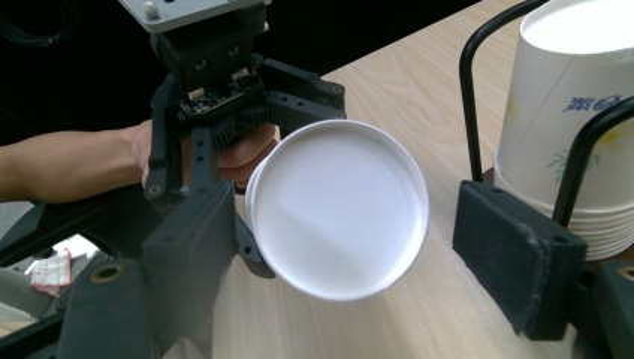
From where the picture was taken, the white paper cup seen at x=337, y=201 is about 98 mm away.
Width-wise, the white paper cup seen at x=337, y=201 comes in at 53 mm.
